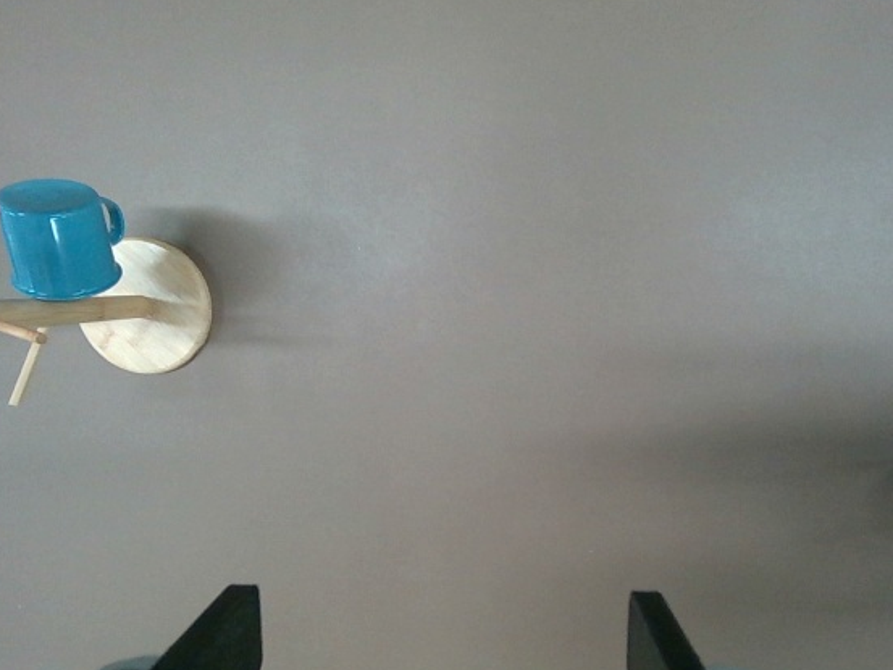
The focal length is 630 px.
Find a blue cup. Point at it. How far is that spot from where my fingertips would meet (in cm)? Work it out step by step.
Where the fingertips would meet: at (445, 626), depth ≈ 16.4 cm
Blue cup: at (57, 230), depth ≈ 44.6 cm
Ahead = object depth - fingertip depth = 44.6 - 16.4 = 28.2 cm
Right of the fingertips ≈ -29.7 cm
Down from the fingertips ≈ -17.7 cm
Total distance = √(ahead² + right² + down²) = √(28.2² + (-29.7)² + (-17.7)²) = 44.6 cm
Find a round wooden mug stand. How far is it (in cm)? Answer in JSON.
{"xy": [147, 325], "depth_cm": 60.1}
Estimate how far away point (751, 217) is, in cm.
58.0
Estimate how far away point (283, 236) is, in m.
0.596
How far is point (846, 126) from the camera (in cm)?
56.4
